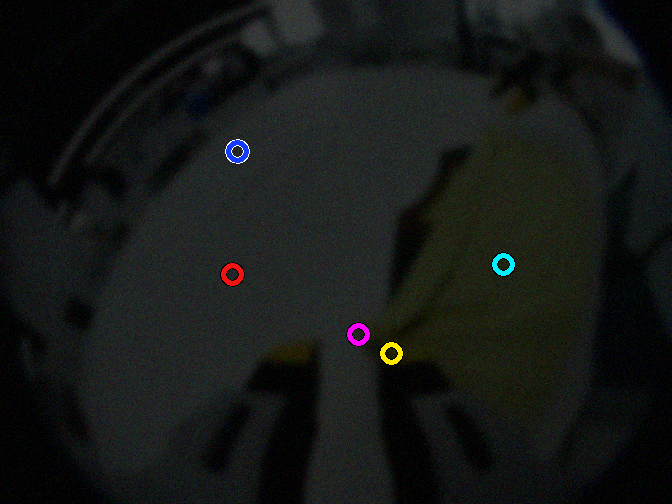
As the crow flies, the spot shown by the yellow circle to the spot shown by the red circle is 25 centimetres.
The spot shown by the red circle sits 27 centimetres from the camera.
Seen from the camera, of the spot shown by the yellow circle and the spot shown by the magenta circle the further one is the spot shown by the magenta circle.
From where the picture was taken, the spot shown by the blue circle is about 51 centimetres away.
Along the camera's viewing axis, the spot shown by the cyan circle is 17 centimetres out.
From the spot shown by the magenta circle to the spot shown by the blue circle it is 56 centimetres.
